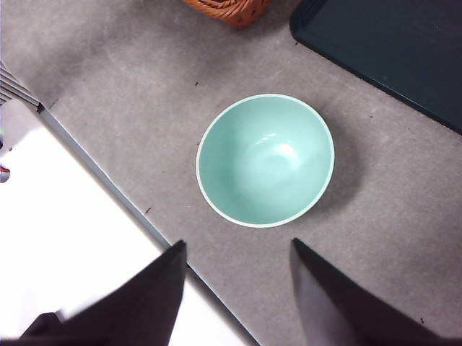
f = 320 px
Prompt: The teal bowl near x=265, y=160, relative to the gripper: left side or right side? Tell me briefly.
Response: Easy: right.

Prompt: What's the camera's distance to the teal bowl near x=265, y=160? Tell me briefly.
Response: It's 0.331 m away.

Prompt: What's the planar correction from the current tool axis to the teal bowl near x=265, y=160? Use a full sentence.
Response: Move the gripper 0.029 m to the right and 0.037 m down.

